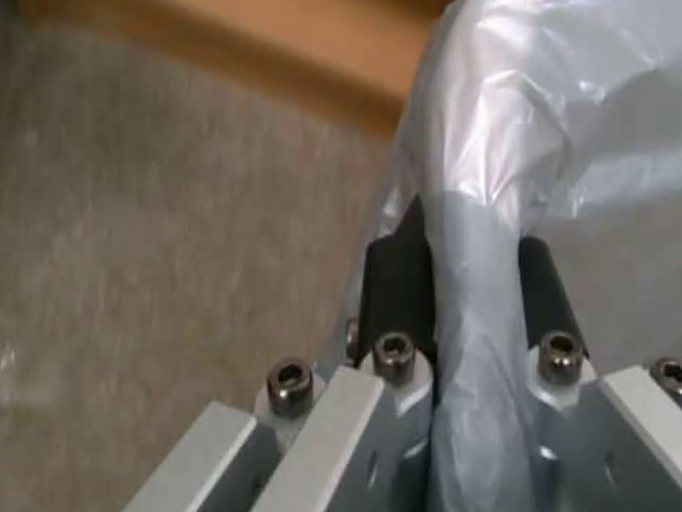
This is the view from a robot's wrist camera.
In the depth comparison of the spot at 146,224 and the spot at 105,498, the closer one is the spot at 105,498.
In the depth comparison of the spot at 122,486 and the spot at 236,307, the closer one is the spot at 122,486.
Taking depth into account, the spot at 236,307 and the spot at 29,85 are 21.6 centimetres apart.
